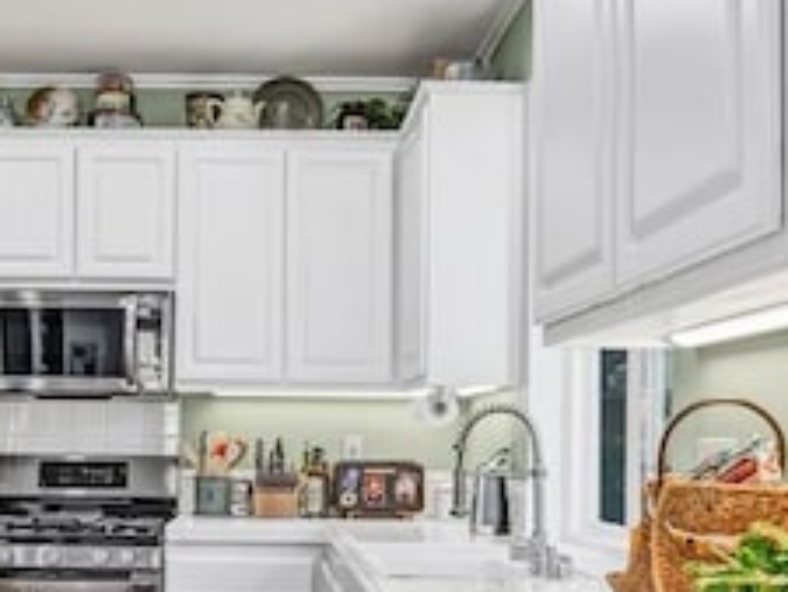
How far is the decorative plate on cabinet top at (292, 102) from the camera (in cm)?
436.7
